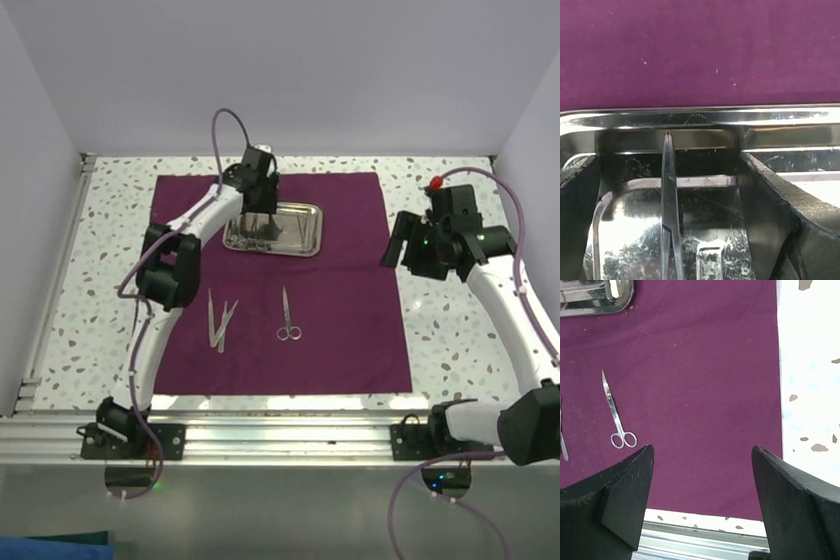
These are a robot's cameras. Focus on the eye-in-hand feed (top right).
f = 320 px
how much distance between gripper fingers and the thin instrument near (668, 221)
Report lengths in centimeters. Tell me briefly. The Euclidean distance from the gripper fingertips to the thin instrument near (668, 221) is 3.1 cm.
